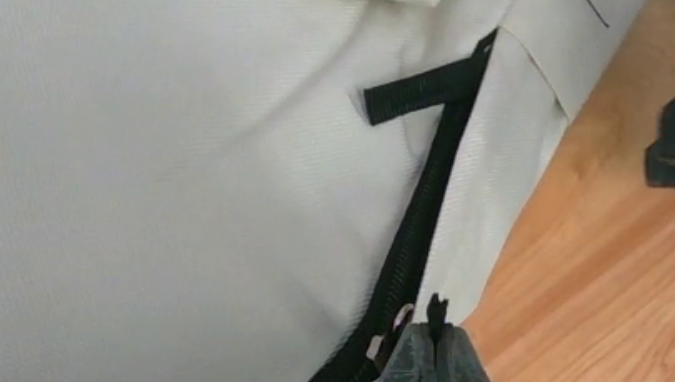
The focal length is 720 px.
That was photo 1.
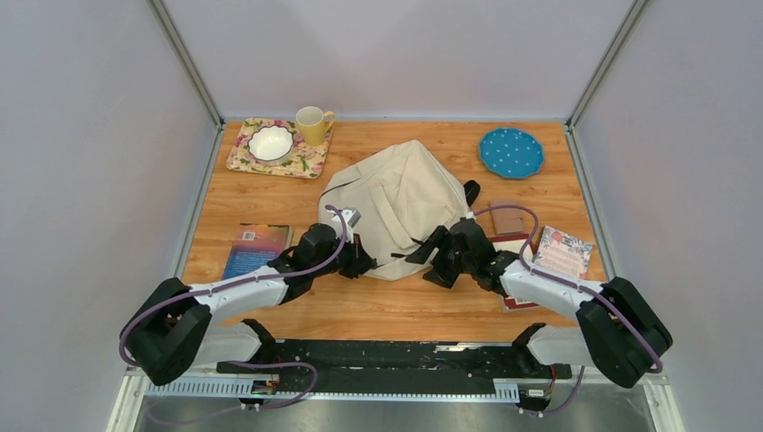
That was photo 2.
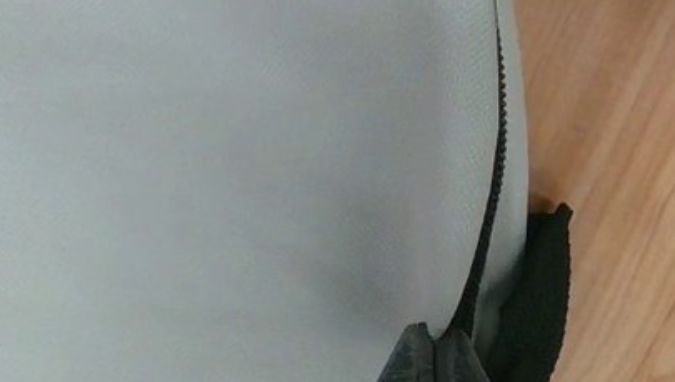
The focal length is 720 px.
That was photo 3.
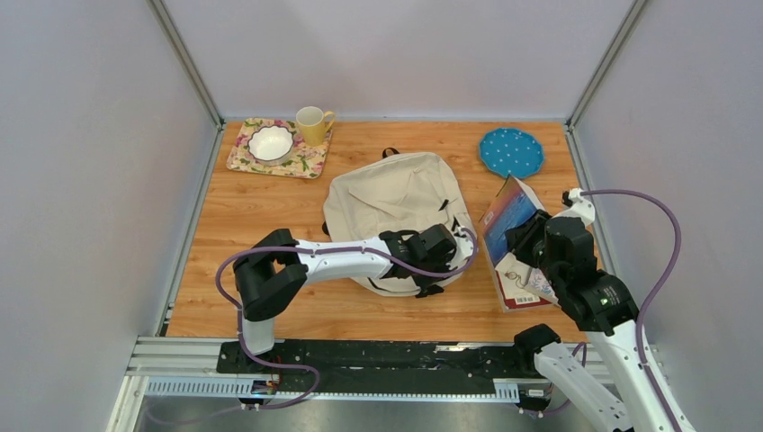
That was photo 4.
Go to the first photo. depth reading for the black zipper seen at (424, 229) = 206 millimetres
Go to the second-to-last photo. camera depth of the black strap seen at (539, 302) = 169 millimetres
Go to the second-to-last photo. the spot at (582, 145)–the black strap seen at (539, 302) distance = 39 millimetres
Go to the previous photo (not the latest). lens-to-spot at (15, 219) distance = 184 millimetres
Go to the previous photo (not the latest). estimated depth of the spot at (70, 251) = 185 millimetres
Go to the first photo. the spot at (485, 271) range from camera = 224 millimetres
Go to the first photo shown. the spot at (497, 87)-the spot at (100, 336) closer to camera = The spot at (100, 336)
